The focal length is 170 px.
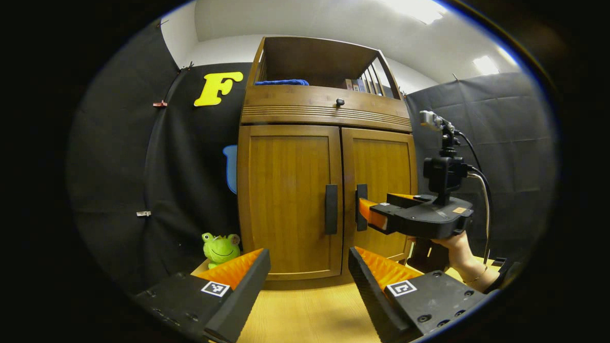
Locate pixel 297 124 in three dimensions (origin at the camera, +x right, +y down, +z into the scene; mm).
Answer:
(-22, -154, 453)

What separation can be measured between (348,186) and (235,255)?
0.468m

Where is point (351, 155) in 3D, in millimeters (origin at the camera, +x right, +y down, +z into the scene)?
(132, -52, 455)

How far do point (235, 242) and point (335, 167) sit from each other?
46.3 centimetres

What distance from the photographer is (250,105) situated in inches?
16.93

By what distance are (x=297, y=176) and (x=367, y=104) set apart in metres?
0.354

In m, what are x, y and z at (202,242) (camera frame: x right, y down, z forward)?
(-0.605, 0.469, 0.744)

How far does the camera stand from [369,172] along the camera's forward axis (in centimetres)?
46.3

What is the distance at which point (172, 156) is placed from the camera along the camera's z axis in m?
0.706

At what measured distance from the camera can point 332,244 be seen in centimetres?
43.7

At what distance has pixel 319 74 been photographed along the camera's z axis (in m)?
0.837

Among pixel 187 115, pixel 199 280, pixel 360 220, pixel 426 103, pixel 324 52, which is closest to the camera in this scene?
pixel 199 280

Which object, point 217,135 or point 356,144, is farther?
point 217,135

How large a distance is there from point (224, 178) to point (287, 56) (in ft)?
2.730

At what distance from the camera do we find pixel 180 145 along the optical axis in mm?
729

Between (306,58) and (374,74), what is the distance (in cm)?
38.1

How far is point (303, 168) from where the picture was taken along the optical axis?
43.8 cm

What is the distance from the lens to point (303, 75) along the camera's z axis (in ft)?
2.811

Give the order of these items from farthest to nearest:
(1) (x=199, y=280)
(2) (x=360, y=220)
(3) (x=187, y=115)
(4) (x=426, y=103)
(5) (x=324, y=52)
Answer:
(4) (x=426, y=103)
(3) (x=187, y=115)
(5) (x=324, y=52)
(2) (x=360, y=220)
(1) (x=199, y=280)

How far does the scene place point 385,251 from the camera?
45.3 cm

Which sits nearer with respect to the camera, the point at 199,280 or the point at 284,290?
the point at 199,280

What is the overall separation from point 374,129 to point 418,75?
7.795 ft

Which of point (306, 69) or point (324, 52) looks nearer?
point (324, 52)
